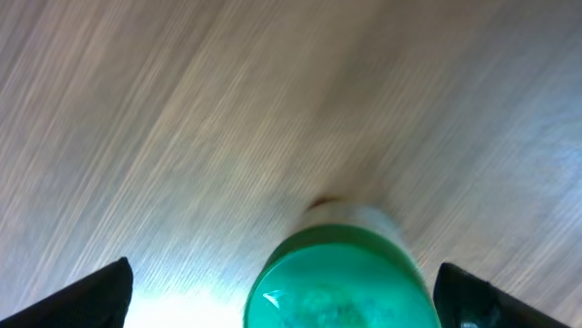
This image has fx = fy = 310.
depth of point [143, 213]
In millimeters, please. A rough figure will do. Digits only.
208

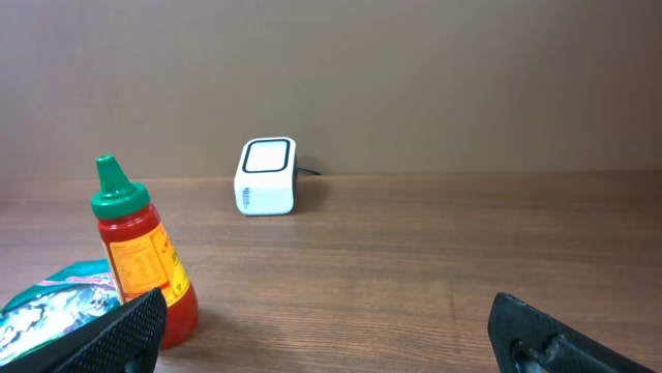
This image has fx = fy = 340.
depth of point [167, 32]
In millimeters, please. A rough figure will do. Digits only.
558

